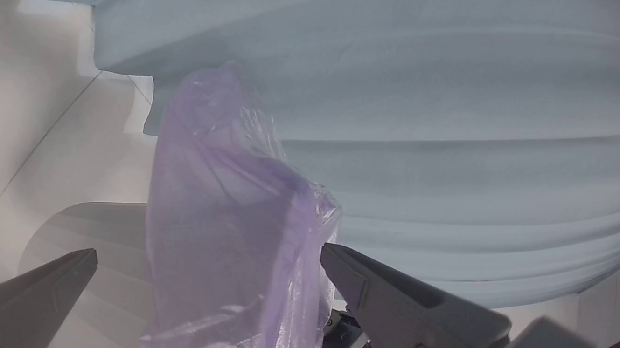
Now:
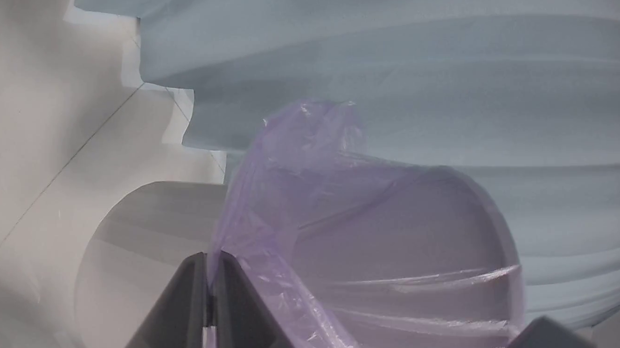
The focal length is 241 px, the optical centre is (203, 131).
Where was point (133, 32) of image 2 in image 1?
[89, 20]
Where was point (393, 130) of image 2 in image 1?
[351, 105]
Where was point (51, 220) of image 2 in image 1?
[17, 214]
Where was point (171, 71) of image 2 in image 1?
[123, 56]
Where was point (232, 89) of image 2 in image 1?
[191, 71]
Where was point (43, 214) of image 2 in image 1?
[9, 210]
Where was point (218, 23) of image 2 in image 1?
[167, 4]
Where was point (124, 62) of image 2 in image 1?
[82, 51]
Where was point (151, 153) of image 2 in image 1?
[114, 141]
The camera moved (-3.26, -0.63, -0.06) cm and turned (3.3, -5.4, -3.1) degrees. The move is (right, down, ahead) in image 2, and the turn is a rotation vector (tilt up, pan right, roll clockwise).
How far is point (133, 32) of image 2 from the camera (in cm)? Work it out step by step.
Match in image 1: (89, 20)
Lens distortion: too large to triangulate
Depth by eye: about 50.8 cm
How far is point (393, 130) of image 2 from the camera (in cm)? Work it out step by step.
Match in image 1: (351, 105)
Lens distortion: too large to triangulate
Depth by eye: about 29.9 cm
